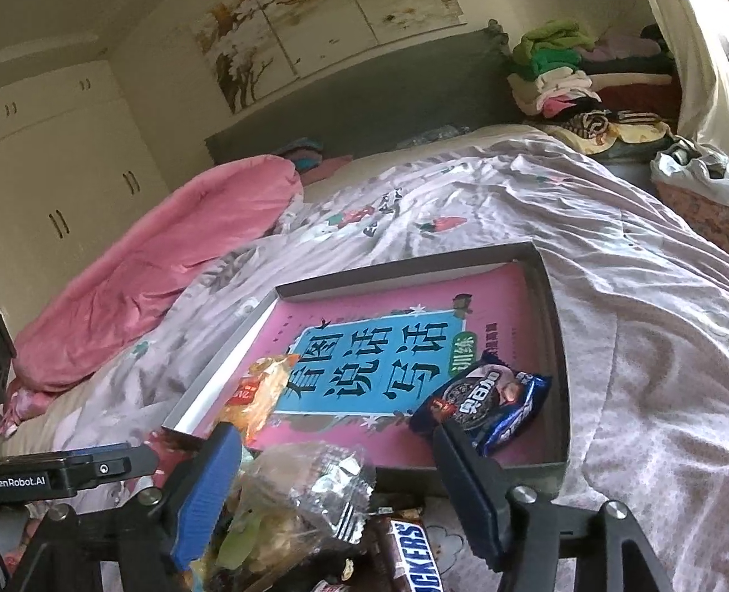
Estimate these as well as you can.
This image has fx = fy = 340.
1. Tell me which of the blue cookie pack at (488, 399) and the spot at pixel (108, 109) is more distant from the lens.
spot at pixel (108, 109)
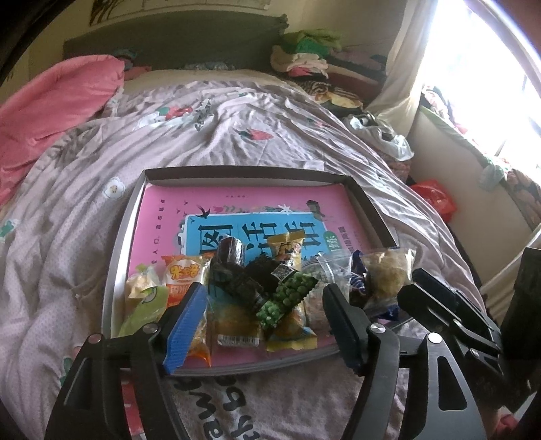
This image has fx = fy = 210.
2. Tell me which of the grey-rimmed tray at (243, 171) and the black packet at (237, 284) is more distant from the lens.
grey-rimmed tray
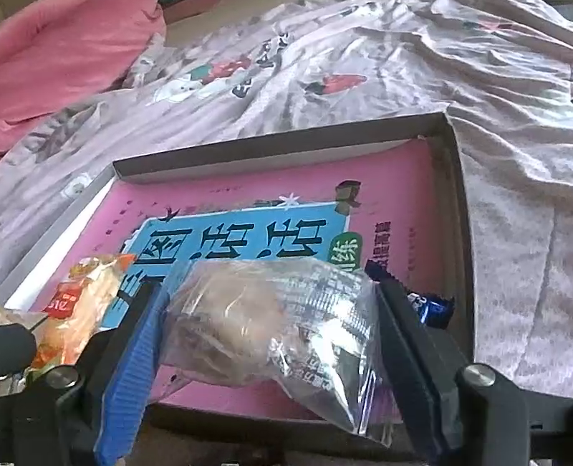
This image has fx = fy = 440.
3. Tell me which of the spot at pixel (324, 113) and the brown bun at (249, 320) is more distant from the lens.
spot at pixel (324, 113)
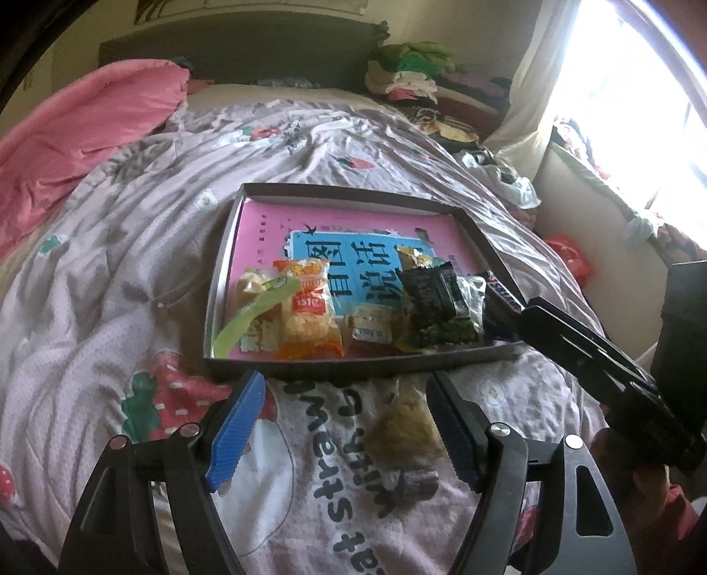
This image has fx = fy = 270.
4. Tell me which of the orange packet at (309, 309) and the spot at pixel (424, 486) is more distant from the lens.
orange packet at (309, 309)
